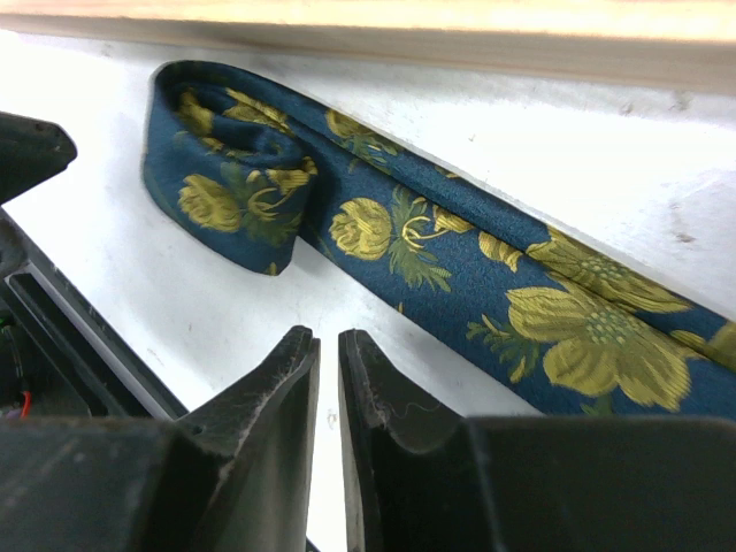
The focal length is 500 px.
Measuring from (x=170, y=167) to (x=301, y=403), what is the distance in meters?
0.093

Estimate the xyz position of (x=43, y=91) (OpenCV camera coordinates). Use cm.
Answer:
(-19.2, -10.9, 28.0)

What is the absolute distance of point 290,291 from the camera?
0.195 metres

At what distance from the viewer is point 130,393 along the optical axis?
0.281 metres

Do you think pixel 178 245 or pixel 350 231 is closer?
pixel 350 231

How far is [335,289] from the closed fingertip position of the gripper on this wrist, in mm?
36

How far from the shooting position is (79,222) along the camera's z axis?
277 mm

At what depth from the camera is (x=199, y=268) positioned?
0.224m

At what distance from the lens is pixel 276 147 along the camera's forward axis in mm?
158

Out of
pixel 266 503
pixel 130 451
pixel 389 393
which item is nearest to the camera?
pixel 130 451

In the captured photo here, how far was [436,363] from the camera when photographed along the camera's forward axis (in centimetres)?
16.5

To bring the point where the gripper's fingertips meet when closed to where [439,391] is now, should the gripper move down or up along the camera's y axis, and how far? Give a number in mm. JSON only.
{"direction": "down", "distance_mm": 20}

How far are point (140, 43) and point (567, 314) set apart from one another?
21.7 centimetres

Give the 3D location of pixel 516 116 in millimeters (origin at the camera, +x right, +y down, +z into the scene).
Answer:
(41, -44, 140)

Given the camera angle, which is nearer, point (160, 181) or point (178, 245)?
point (160, 181)

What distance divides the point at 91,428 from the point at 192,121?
144 mm

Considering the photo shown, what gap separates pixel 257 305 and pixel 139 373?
0.364 feet

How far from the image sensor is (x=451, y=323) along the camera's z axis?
0.144 meters

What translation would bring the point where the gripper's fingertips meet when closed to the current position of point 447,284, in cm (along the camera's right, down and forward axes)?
(3.5, -1.6, -0.6)

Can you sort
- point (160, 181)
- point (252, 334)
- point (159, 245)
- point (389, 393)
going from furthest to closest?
1. point (159, 245)
2. point (252, 334)
3. point (160, 181)
4. point (389, 393)

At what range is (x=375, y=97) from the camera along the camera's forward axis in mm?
163

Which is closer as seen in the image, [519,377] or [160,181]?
[519,377]

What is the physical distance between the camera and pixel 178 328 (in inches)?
9.39

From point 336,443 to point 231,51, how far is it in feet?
0.523

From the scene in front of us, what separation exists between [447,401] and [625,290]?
0.066 metres

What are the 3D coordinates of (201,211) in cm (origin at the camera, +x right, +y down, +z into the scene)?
(-5.2, -2.0, 15.3)

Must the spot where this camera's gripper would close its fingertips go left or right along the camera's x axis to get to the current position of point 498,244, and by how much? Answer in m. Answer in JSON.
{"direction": "right", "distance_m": 0.047}
